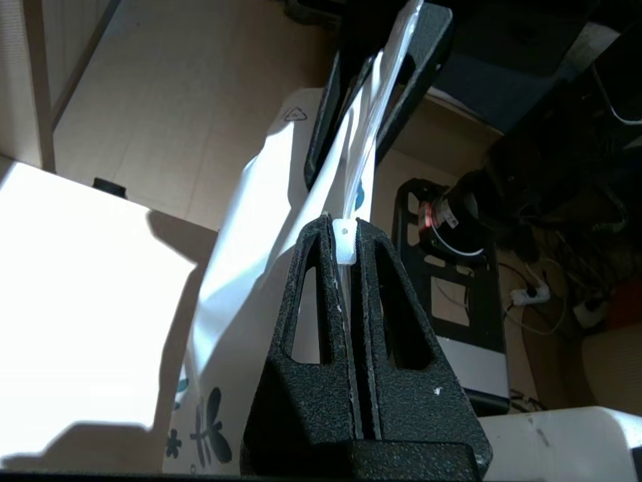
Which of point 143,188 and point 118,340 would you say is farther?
point 143,188

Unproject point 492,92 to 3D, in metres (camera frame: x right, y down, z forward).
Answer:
(0.498, -0.434, 1.288)

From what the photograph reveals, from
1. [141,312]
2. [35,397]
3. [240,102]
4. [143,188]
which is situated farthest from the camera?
[240,102]

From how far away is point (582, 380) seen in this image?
161.3cm

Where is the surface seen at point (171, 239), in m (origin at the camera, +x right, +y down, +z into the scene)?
(-0.108, -0.001, 0.310)

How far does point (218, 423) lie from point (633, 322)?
1.904 meters

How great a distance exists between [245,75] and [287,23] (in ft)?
1.248

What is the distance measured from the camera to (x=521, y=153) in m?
0.443

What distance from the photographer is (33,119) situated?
246 mm

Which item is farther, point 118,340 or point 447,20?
point 118,340

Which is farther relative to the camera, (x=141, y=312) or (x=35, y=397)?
(x=141, y=312)

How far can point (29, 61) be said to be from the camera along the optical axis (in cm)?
21.2

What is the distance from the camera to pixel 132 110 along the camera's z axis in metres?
1.190

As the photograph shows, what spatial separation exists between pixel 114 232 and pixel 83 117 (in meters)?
0.997

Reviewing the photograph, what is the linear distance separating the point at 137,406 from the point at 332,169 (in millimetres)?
201

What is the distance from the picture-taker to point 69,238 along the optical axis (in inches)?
10.91

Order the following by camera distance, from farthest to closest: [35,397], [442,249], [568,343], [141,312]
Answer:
[568,343]
[442,249]
[141,312]
[35,397]

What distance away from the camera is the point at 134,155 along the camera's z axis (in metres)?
1.136

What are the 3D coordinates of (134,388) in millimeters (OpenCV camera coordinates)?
(-113, 89, 258)

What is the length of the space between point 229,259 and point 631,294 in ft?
6.448

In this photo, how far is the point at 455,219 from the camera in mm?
520

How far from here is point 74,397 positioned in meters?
0.242

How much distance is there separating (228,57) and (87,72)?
1.511 feet
